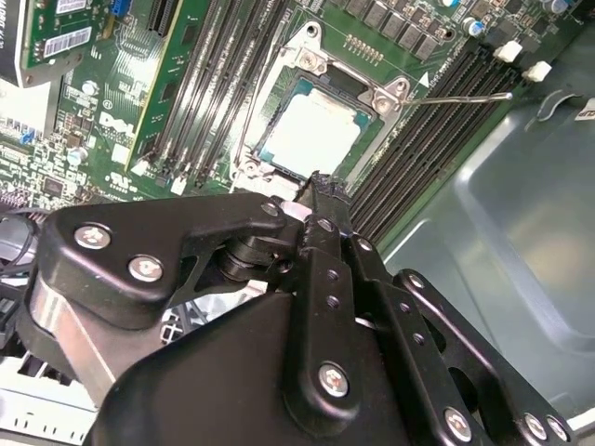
depth of the spot at pixel 516,79 (inches)	7.4
distant one of the spot at pixel 123,233, the spot at pixel 246,264	spot at pixel 246,264
farther from lens, the spot at pixel 419,292 or the spot at pixel 460,53	spot at pixel 460,53
Euclidean distance the spot at pixel 338,375 to the spot at pixel 516,79 (inches)	7.6
line length the spot at pixel 246,264 to the spot at pixel 419,292 (inches)	2.1
